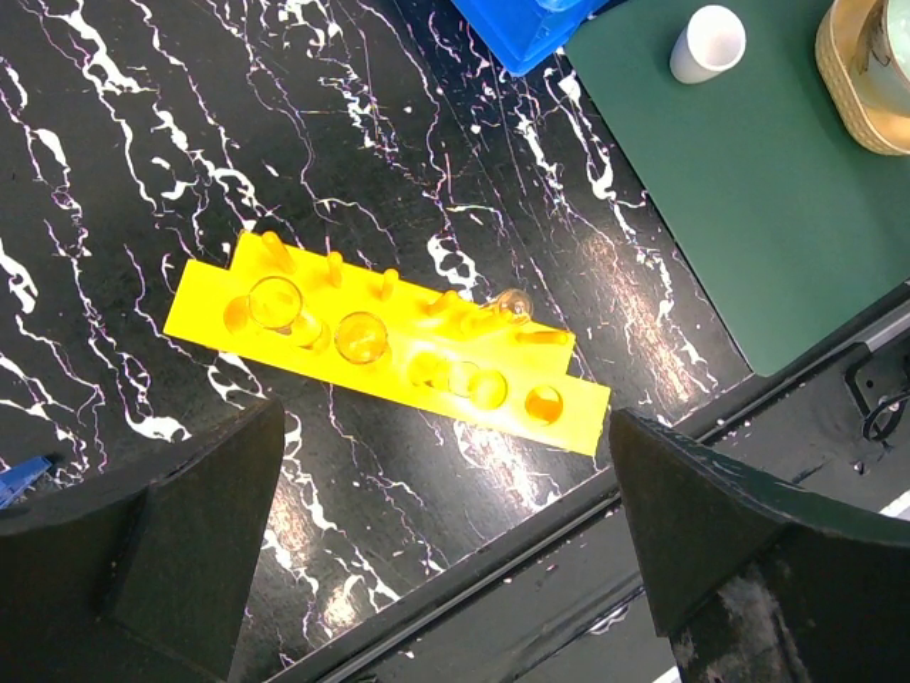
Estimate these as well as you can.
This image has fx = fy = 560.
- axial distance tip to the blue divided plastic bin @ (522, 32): 11.8 in
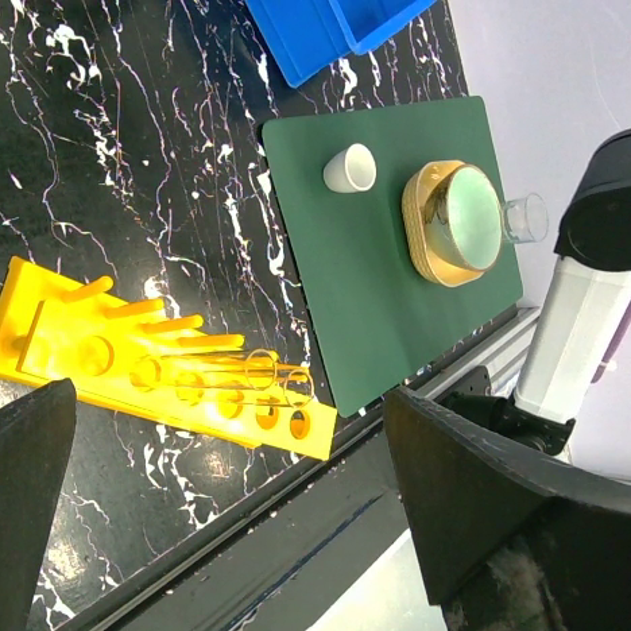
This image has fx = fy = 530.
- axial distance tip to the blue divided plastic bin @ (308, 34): 16.0 in
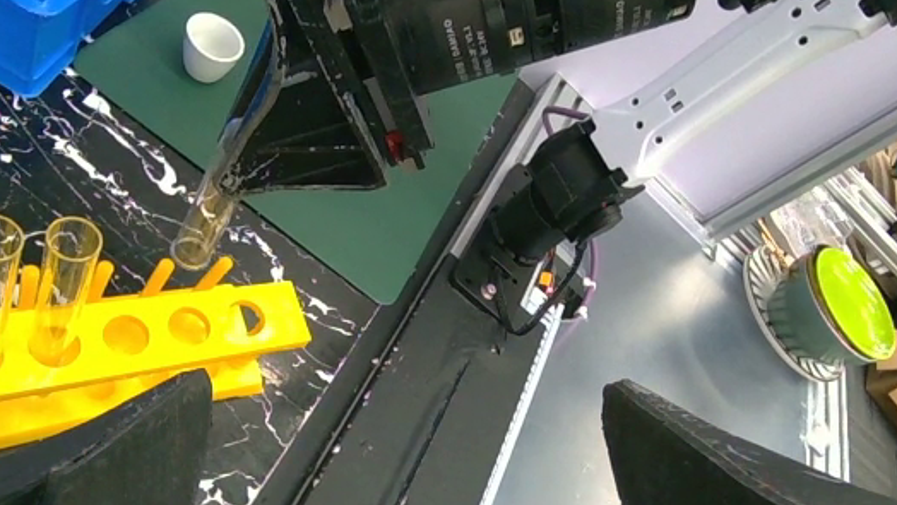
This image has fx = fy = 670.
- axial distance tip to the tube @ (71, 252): 3.5 in
